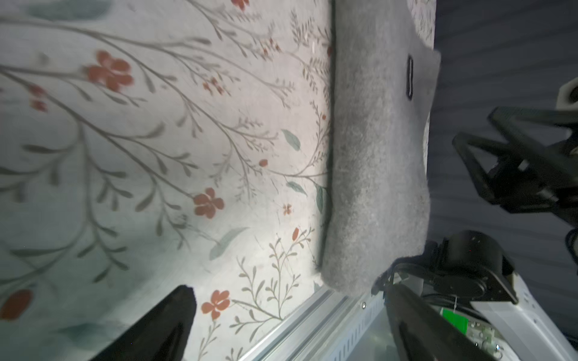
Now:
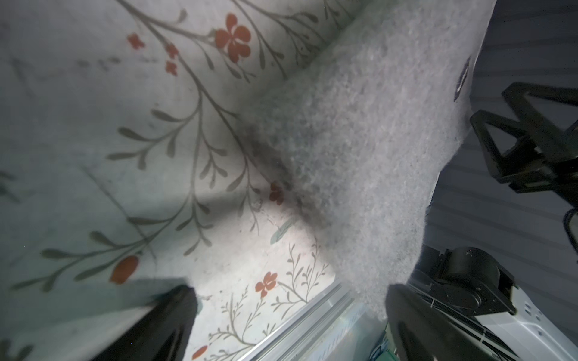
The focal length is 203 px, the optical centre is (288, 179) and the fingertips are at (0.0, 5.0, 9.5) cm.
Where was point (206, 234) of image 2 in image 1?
[119, 257]
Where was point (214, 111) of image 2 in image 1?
[101, 137]
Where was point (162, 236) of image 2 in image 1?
[60, 265]
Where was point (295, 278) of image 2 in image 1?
[256, 293]
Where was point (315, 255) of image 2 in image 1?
[278, 266]
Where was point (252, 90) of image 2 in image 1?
[144, 112]
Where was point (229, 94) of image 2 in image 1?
[116, 119]
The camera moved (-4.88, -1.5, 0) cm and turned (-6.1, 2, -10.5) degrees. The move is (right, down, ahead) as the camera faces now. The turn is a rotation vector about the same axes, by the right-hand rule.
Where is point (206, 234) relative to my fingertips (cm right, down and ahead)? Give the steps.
In image 1: (119, 257)
Lens distortion: small
Without the rotation = (119, 257) rotated by (6.1, -2, 10.5) degrees = (102, 203)
Disparity in x = 102 - 206 = -104 px
Pixels from centre = 102 - 288 = -186 px
Depth = (focal length · move right - pixels from centre · move ahead) / disparity = (203 · (-4.88) - (-186) · 0) / (-104) = (-990.64 - 0) / (-104) = -990.64 / (-104) = 9.5 cm
Right of the camera ≈ -3.8 cm
Down from the camera ≈ 2.4 cm
Offset = (right, down, depth) - fingertips = (-3.8, 2.4, 9.5) - (0.0, 5.0, 9.5) = (-3.8, -2.6, 0.0) cm
Between the fingers? no
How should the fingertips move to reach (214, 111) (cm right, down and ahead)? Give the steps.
In image 1: (101, 137)
Lens distortion: small
Without the rotation = (101, 137) rotated by (6.1, -2, 10.5) degrees = (94, 75)
Disparity in x = 94 - 214 = -120 px
Pixels from centre = 94 - 288 = -194 px
Depth = (focal length · move right - pixels from centre · move ahead) / disparity = (203 · (-4.88) - (-194) · 0) / (-120) = (-990.64 - 0) / (-120) = -990.64 / (-120) = 8.3 cm
Right of the camera ≈ -3.0 cm
Down from the camera ≈ -2.6 cm
Offset = (right, down, depth) - fingertips = (-3.0, -2.6, 8.3) - (0.0, 5.0, 9.5) = (-3.0, -7.6, -1.2) cm
Between the fingers? no
